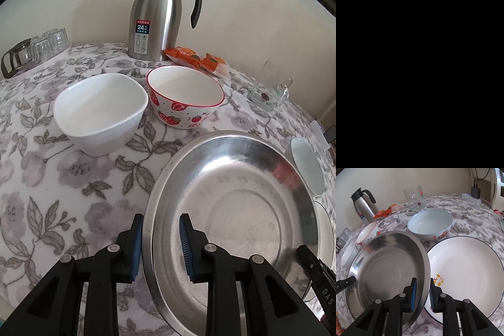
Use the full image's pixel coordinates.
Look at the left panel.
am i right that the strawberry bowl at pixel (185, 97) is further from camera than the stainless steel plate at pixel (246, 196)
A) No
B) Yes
B) Yes
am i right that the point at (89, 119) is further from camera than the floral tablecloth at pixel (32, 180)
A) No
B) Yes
B) Yes
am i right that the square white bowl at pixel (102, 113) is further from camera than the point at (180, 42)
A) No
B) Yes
A) No
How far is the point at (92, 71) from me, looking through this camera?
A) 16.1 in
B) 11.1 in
B) 11.1 in
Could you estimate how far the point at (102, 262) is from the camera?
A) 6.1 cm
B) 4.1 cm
A) 6.1 cm
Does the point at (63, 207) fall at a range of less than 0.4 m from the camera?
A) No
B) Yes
B) Yes
